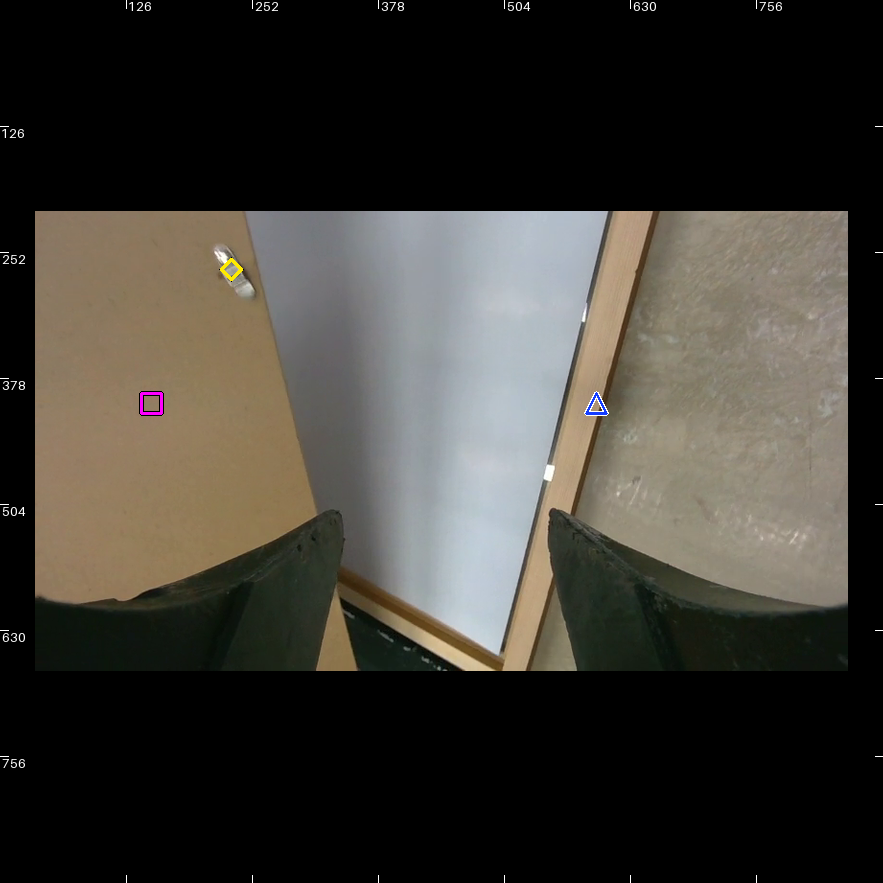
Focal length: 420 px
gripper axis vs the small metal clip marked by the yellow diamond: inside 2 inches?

No

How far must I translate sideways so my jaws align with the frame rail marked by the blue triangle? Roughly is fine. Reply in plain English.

The TCP must translate sideways to align with the frame rail marked by the blue triangle, by 3 inches to the right.

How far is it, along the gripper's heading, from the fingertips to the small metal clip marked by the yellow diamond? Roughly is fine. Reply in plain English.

Measured along the approach axis, the fingertips are short of the small metal clip marked by the yellow diamond by 4 inches.

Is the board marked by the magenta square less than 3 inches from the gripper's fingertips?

No

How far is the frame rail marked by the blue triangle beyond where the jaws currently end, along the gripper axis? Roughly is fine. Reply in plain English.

Along where the gripper points, the separation between its tips and the frame rail marked by the blue triangle is 3 inches.

